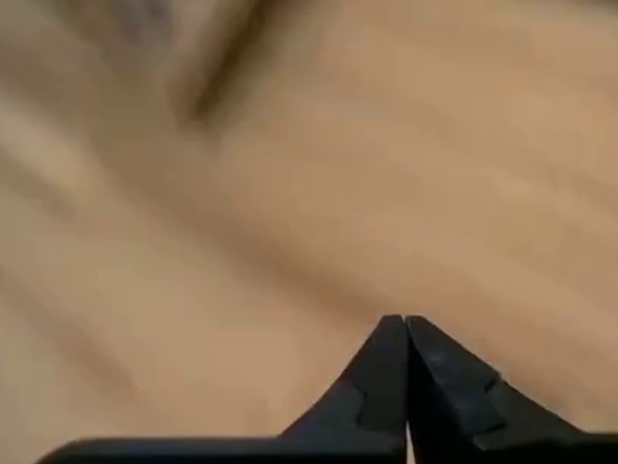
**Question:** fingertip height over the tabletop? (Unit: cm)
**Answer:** 19

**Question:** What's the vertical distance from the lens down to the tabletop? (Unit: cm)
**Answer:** 30

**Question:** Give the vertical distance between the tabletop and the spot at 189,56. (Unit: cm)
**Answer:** 4

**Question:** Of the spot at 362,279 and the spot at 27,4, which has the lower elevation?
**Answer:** spot at 362,279

